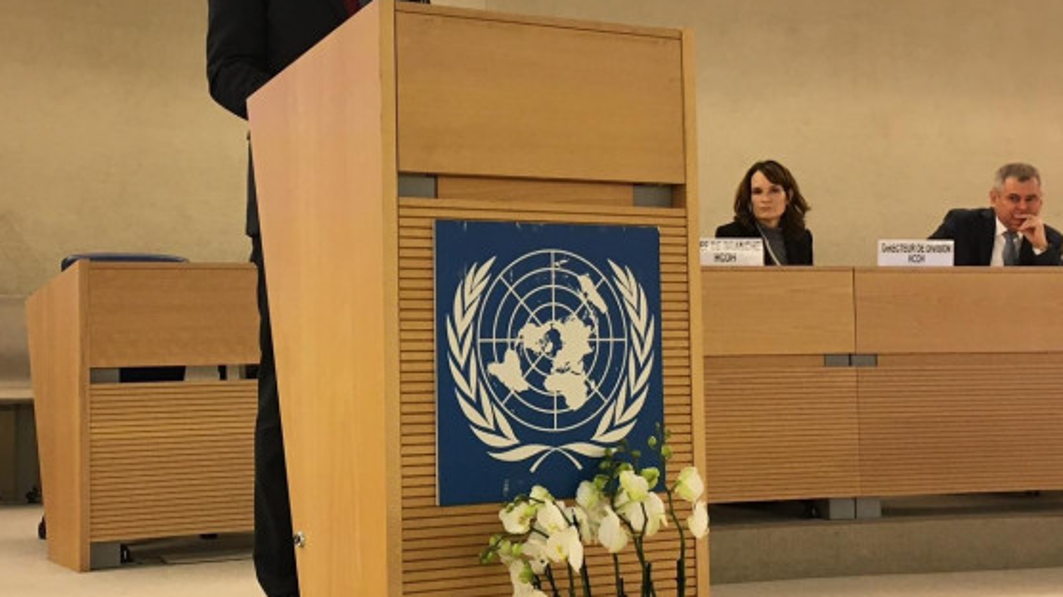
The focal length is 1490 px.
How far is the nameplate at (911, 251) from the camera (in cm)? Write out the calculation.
Opposite edges: (877, 253), (953, 253)
Real span ≈ 23.6 cm
Span in pixels = 953 - 877 = 76 px
Distance = focal length * real span / span in pixels = 1490 * 23.6 / 76 = 462.7 cm
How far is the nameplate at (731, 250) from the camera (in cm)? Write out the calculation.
Opposite edges: (699, 252), (764, 252)
Real span ≈ 19.5 cm
Span in pixels = 764 - 699 = 65 px
Distance = focal length * real span / span in pixels = 1490 * 19.5 / 65 = 447.0 cm
